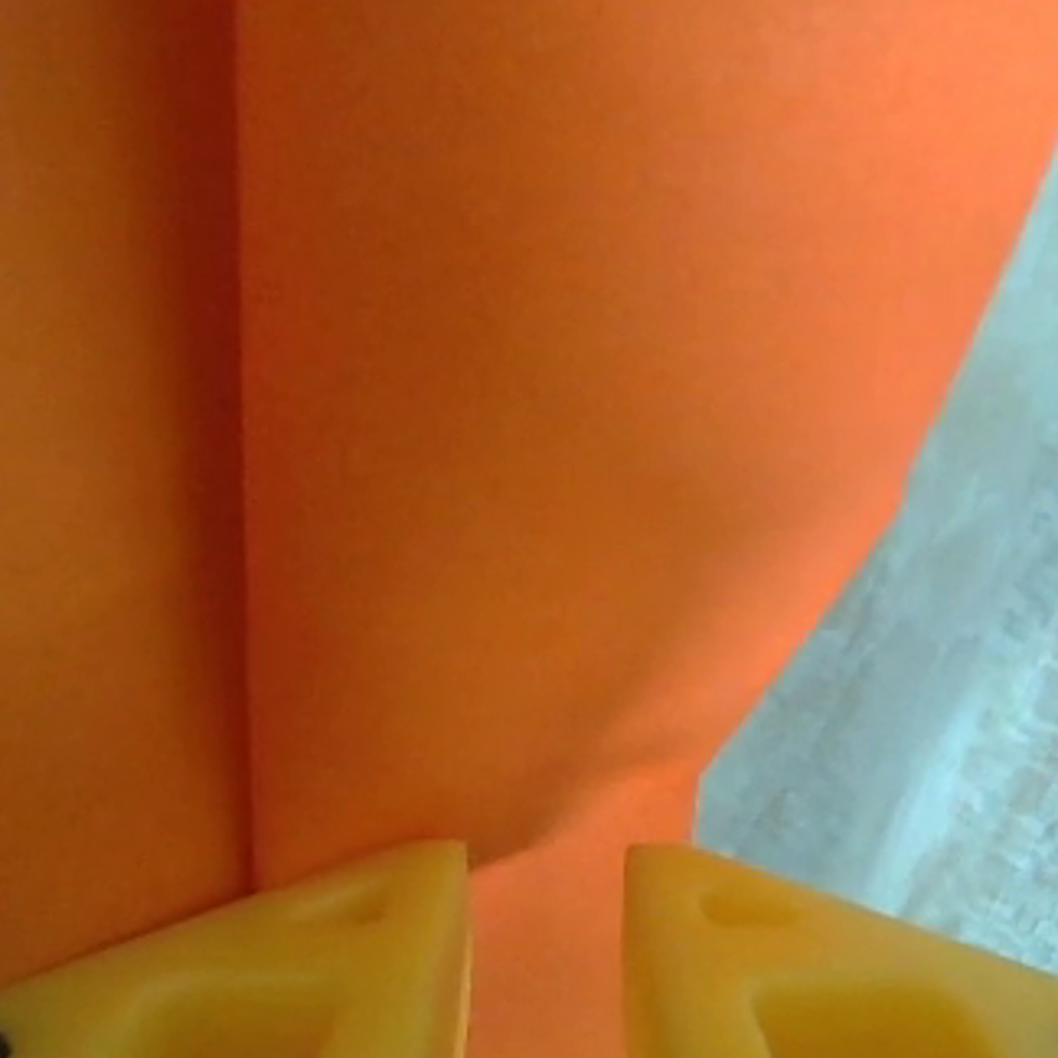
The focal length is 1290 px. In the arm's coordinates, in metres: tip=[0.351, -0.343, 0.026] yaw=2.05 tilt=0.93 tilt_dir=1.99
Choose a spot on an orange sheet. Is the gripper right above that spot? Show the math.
Orange sheet: pixel (589, 226)
Where the gripper would land: (494, 871)
Offset right in the image ~ 0.013 m
Offset up in the image ~ 0.047 m
Image right, in the arm's axes = (cos(yaw), sin(yaw)) = (cos(2.05), sin(2.05)) = (-0.461, 0.887)
Image up, in the arm's axes = (-sin(yaw), cos(yaw)) = (-0.887, -0.461)
Move = offset right * image right + offset up * image up = 0.013 * (-0.461, 0.887) + 0.047 * (-0.887, -0.461) = (-0.048, -0.010) m
New position = tip + move = (0.351, -0.343) + (-0.048, -0.010) = (0.303, -0.353) m
Length of the move = sqrt((-0.048)**2 + (-0.010)**2) = 0.049 m
Lined up (within 0.02 m)? 0.049 >= 0.02, so no
